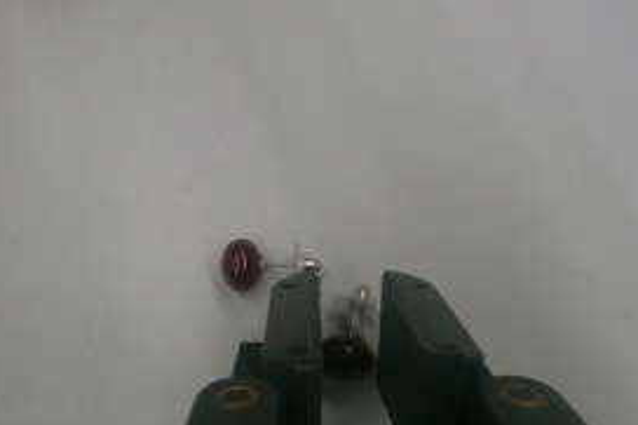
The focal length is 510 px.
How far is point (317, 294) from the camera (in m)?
0.089
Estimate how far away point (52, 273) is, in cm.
11.8
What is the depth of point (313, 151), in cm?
12.5
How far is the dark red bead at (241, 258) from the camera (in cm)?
11.4
